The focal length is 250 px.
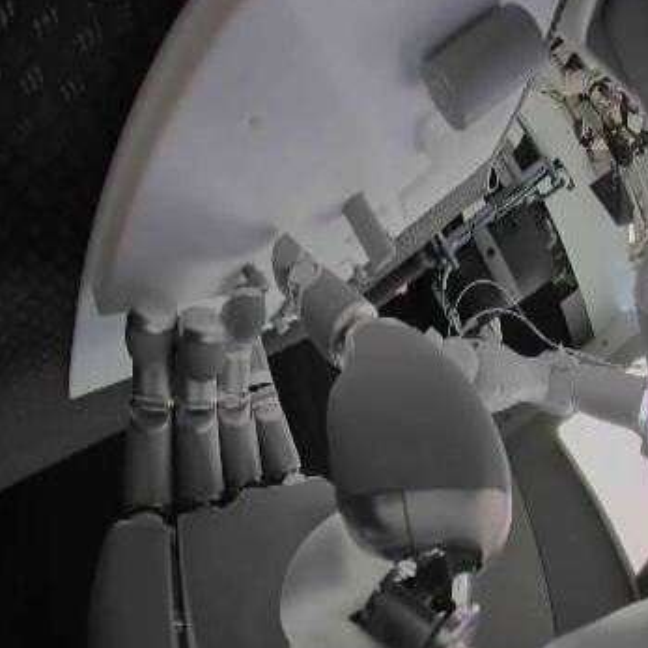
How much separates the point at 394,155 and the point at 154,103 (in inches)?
5.77

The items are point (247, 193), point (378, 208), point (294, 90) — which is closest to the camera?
point (294, 90)

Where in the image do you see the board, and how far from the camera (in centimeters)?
(294, 114), 7.1 centimeters

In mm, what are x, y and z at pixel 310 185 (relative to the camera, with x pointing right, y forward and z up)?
(-6, 112, 52)

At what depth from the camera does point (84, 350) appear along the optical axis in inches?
3.99

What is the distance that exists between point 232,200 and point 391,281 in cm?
155.6

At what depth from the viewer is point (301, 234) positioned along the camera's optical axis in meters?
0.15

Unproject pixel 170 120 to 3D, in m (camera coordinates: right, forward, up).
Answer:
(-0.036, 0.046, 0.040)

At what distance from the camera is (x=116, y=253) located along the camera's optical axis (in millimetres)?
62

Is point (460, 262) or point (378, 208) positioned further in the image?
point (460, 262)

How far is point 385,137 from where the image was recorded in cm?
12.4

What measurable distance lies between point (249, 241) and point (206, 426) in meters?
0.07

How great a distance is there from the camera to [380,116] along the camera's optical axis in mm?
106

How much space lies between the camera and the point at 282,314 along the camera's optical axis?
29.9 cm

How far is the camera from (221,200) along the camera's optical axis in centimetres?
8.1

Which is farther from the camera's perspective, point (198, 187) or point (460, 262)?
point (460, 262)

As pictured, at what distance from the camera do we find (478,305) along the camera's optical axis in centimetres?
103.9

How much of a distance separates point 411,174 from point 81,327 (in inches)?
10.03
